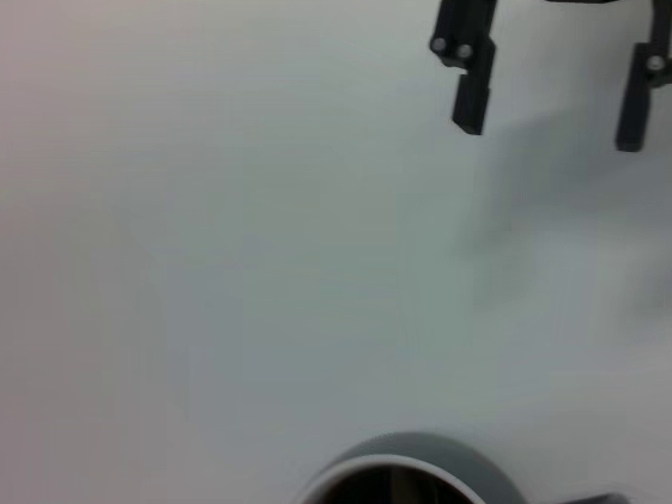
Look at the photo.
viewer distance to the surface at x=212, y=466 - 0.336 m
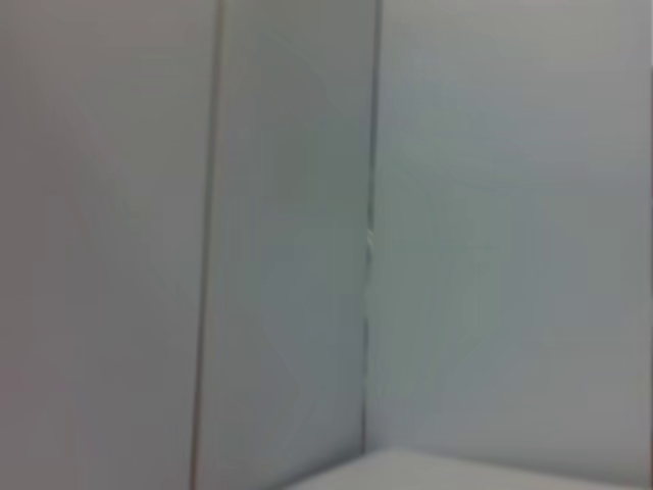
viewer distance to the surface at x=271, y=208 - 0.745 m
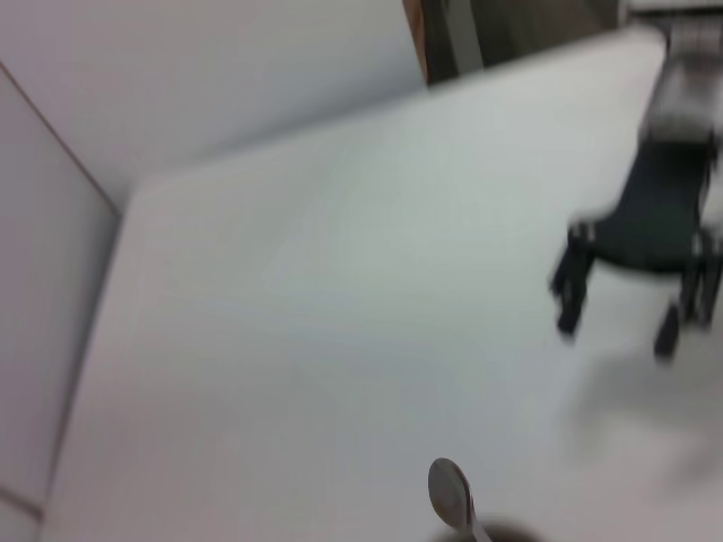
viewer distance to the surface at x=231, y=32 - 0.711 m
